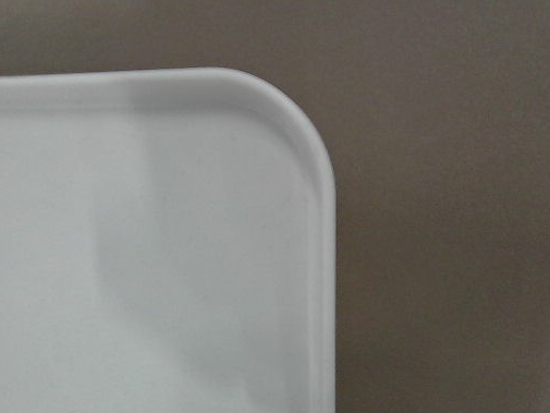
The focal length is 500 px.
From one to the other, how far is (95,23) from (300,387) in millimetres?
161

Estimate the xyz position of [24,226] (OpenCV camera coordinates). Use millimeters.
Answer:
(-90, 7, 184)

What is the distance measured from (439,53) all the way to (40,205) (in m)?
0.149

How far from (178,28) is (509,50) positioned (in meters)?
0.120

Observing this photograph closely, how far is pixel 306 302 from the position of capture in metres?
0.172

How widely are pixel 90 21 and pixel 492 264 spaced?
0.593 ft

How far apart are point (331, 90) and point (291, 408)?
0.364 feet

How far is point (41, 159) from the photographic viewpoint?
18.1 centimetres

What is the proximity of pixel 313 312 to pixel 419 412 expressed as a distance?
6.0cm

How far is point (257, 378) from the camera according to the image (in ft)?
0.570

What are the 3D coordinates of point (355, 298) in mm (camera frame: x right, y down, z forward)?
(30, 34, 188)

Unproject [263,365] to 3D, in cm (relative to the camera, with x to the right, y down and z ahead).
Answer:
(-0.4, 5.4, 17.3)

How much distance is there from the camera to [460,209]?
0.173m

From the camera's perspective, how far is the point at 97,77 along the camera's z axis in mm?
174

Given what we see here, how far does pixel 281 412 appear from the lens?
0.173 metres

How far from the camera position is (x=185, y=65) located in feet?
0.640

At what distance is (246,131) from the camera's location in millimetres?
170

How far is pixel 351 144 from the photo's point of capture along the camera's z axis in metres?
0.179
